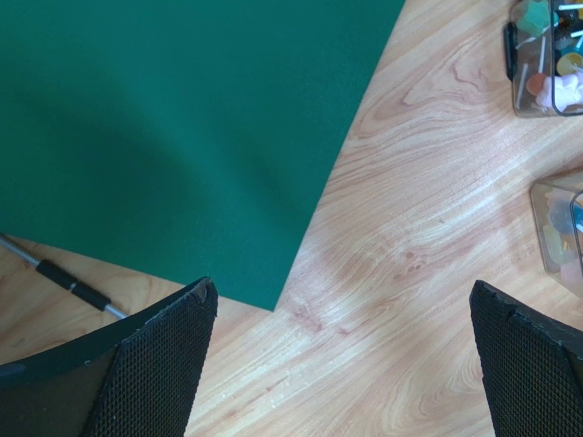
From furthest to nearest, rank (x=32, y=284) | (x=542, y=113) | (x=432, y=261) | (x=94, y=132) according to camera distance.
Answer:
1. (x=32, y=284)
2. (x=432, y=261)
3. (x=94, y=132)
4. (x=542, y=113)

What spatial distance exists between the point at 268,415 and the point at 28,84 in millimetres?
283

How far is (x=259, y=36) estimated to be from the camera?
29.0 cm

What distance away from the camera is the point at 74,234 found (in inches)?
11.75

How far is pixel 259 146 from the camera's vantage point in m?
0.305

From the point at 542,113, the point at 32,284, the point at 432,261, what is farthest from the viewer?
the point at 32,284

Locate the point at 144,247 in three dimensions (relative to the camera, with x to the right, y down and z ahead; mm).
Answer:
(-98, 20, 308)

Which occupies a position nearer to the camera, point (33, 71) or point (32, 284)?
point (33, 71)

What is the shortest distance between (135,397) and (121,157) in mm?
225

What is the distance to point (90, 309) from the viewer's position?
35.2 cm

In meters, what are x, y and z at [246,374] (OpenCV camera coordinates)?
(-0.034, 0.123, 0.350)

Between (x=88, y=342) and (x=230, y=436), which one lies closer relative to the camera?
(x=88, y=342)

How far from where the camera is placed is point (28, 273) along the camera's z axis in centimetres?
35.1

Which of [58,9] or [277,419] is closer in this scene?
[58,9]

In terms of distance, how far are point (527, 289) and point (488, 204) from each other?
2.94 inches

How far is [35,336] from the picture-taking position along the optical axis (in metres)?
0.360

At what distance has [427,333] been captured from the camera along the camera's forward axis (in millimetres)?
329

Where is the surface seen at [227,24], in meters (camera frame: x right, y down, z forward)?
(-0.039, -0.122, 0.286)

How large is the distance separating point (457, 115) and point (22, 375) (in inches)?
11.51

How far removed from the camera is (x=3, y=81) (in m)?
0.271

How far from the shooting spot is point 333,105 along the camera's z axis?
30.2 cm

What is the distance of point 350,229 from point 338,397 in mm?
138

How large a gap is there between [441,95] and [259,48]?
0.416 ft
